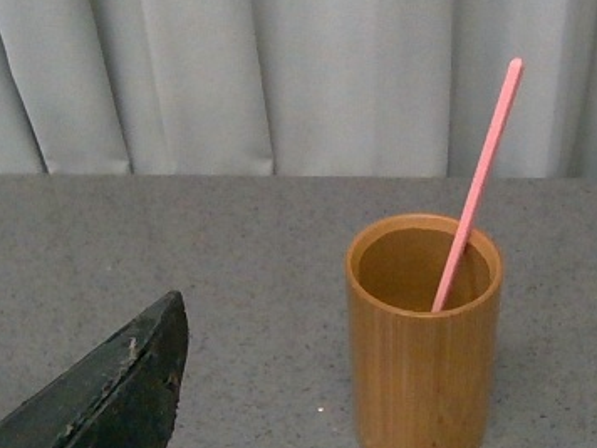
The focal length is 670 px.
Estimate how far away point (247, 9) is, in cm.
57.9
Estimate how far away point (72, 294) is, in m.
0.513
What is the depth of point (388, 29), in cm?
57.6
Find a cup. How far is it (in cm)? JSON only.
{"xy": [420, 361], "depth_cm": 33.0}
